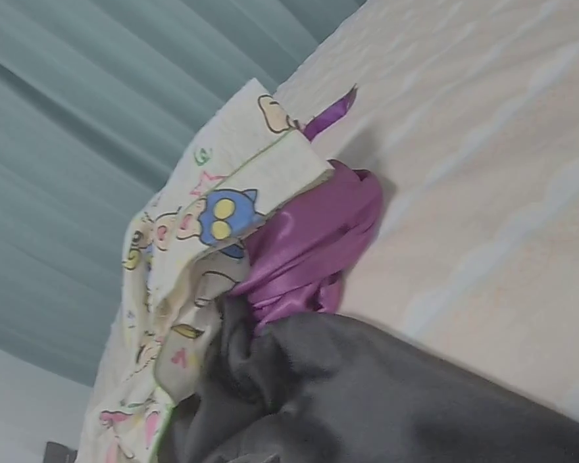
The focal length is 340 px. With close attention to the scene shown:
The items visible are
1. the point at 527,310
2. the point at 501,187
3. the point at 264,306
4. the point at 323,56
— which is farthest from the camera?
the point at 323,56

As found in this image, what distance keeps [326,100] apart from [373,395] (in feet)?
1.435

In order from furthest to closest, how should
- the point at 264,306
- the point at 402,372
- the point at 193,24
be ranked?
the point at 193,24 → the point at 264,306 → the point at 402,372

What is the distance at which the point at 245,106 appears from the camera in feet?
0.778

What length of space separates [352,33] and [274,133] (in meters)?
0.613

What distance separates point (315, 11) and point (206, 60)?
0.447 metres

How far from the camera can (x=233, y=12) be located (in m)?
1.245

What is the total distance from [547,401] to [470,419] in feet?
0.088

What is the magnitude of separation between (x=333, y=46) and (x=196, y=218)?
2.326 feet

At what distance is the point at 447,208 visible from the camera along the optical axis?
16.5cm

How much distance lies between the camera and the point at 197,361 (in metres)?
0.196

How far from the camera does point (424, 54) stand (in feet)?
1.033

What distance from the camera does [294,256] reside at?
0.196 metres

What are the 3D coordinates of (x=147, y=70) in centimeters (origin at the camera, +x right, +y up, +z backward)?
(-58.6, 62.0, -134.3)

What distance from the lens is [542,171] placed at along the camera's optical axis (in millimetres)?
126

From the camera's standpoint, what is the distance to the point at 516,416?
0.078 m

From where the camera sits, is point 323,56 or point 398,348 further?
point 323,56

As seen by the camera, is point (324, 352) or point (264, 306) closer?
point (324, 352)

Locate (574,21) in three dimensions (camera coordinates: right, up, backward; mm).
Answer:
(175, 158, -162)

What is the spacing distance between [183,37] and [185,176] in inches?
50.85

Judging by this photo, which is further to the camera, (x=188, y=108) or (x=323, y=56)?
(x=188, y=108)

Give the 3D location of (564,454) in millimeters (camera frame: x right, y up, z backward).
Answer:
(73, -64, -61)

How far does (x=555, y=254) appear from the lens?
3.97 inches
